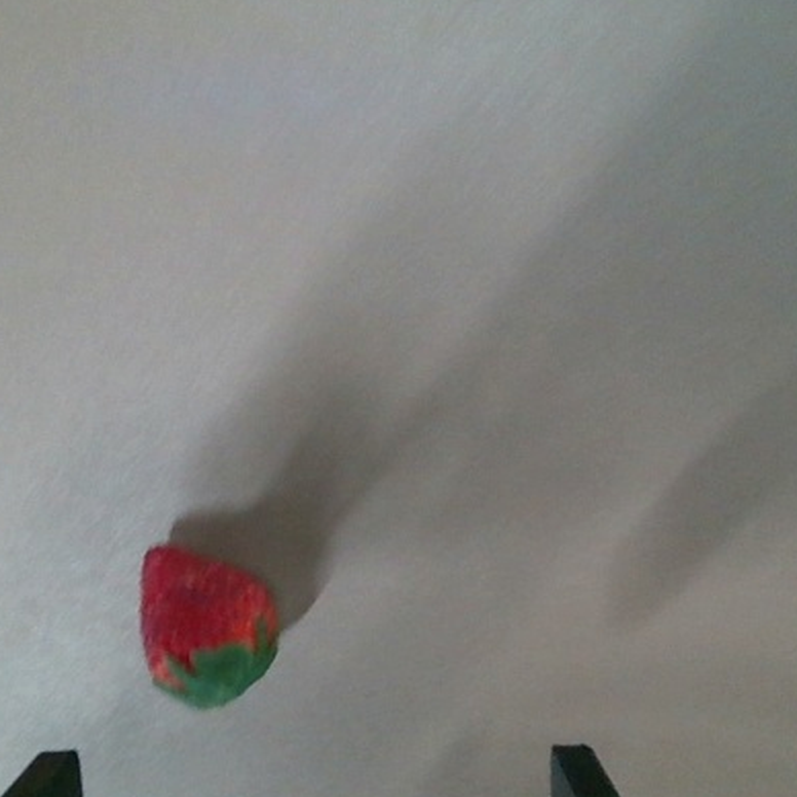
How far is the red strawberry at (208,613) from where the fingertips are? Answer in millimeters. Around 41mm
